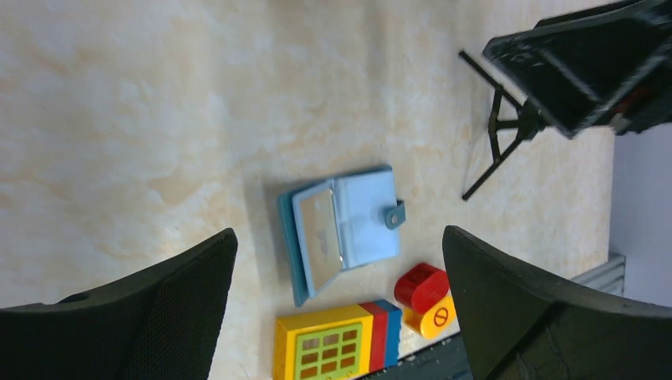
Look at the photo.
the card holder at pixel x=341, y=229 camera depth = 359 millimetres
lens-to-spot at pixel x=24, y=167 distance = 232 millimetres
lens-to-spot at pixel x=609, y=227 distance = 741 millimetres
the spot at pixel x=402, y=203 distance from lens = 380 millimetres
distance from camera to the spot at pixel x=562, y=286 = 82 millimetres
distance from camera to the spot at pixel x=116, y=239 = 263 millimetres
